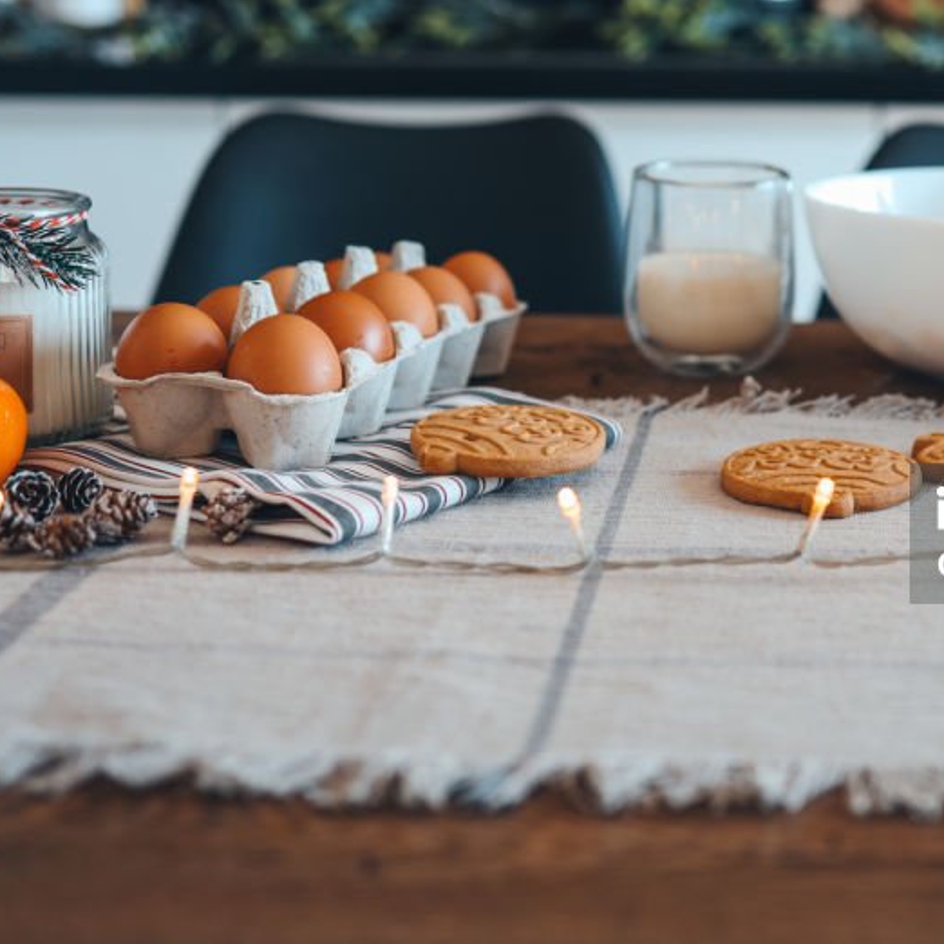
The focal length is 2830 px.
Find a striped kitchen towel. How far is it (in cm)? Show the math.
Position in the image: (306, 492)
Edge pixels: (28, 465), (617, 436)
Apparent span = √((617 − 28)² + (465 − 436)²) = 590 px
True span ≈ 30.6 cm
Distance from the camera = focal length × true span / apparent span = 2830 × 30.6 / 590 = 146.8 cm
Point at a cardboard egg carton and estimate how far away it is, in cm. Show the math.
Position in the image: (324, 413)
Edge pixels: (131, 427), (519, 317)
Apparent span = √((519 − 131)² + (427 − 317)²) = 403 px
True span ≈ 21.9 cm
Distance from the camera = focal length × true span / apparent span = 2830 × 21.9 / 403 = 153.8 cm
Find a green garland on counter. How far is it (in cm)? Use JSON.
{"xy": [621, 29], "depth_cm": 326.7}
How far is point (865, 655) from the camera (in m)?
1.282
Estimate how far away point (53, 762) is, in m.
1.181
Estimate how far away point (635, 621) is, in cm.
131.6
